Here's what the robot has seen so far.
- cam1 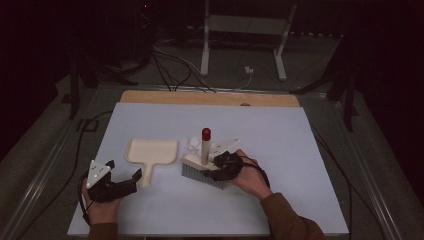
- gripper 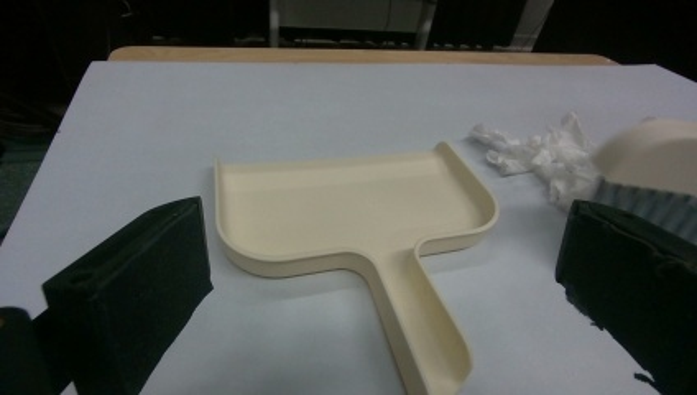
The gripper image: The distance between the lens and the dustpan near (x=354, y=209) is 23.4 cm.
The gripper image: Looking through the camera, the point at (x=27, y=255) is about 18.2 cm away.
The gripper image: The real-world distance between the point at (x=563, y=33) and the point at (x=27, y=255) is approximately 169.9 cm.
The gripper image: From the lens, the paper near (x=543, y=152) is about 31.8 cm away.
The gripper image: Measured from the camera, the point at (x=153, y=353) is 7.0 cm away.
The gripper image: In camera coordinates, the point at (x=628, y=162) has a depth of 17.8 cm.
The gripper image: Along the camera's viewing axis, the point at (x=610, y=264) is 7.7 cm out.
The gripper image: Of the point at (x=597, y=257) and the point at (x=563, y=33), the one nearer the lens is the point at (x=597, y=257).
